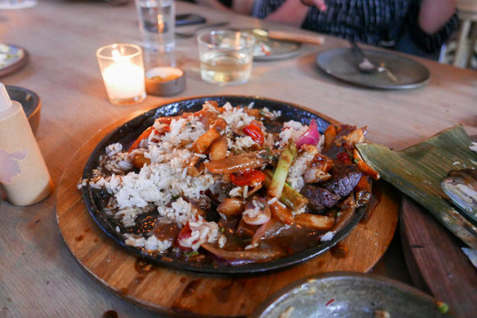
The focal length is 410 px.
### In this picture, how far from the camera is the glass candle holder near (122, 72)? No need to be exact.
20 in

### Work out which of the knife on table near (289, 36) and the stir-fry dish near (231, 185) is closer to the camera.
the stir-fry dish

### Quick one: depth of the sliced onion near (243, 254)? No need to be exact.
13 in

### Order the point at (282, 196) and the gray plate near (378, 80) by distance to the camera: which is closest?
the point at (282, 196)

